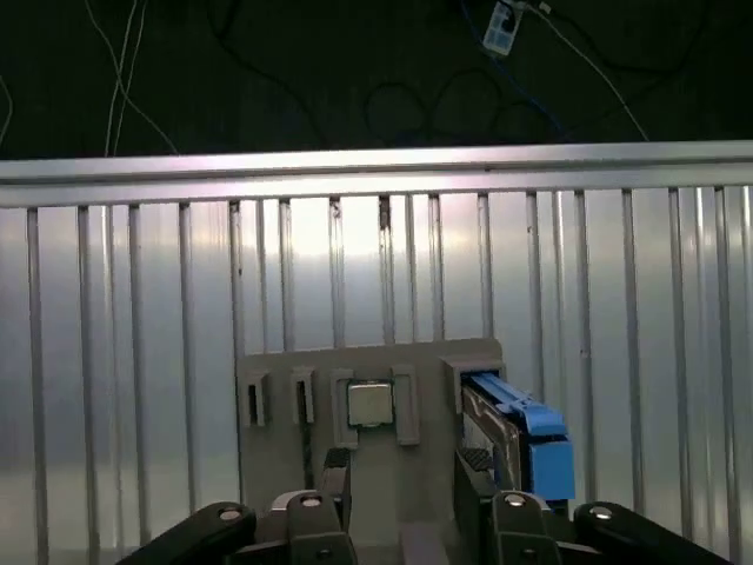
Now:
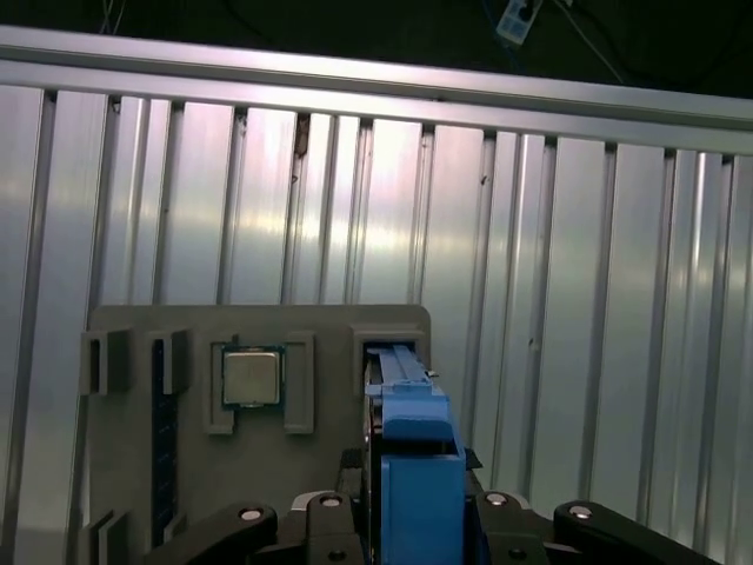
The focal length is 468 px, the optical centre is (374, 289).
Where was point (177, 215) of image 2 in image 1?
[295, 285]
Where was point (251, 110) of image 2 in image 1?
[342, 198]
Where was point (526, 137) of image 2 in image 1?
[559, 193]
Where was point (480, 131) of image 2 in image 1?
[523, 192]
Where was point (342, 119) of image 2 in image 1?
[415, 197]
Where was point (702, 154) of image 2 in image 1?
[698, 188]
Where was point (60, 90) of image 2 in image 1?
[191, 201]
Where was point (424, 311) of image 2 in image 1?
[496, 342]
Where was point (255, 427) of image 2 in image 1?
[378, 444]
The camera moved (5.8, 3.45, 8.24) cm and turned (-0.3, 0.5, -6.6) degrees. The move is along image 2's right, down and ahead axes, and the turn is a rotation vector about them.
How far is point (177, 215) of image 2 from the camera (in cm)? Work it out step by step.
Match in image 1: (295, 285)
Lens distortion: small
With the camera's turn undone = (295, 285) rotated by (0.3, -0.5, 6.6) degrees = (292, 273)
Parallax in x = 292 - 177 = 115 px
Pixels from centre = 292 - 374 = -82 px
Depth = (focal length * move right - pixels from centre * move ahead) / parallax = (468 * 5.8 - (-82) * 8.24) / 115 = (2714.4 - (-675.68)) / 115 = 3390.08 / 115 = 29.5 cm
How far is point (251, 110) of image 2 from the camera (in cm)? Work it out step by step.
Match in image 1: (342, 198)
Lens distortion: small
With the camera's turn undone = (342, 198) rotated by (0.3, -0.5, 6.6) degrees = (349, 192)
Parallax in x = 349 - 251 = 98 px
Pixels from centre = 349 - 374 = -25 px
Depth = (focal length * move right - pixels from centre * move ahead) / parallax = (468 * 5.8 - (-25) * 8.24) / 98 = (2714.4 - (-206)) / 98 = 2920.4 / 98 = 29.8 cm
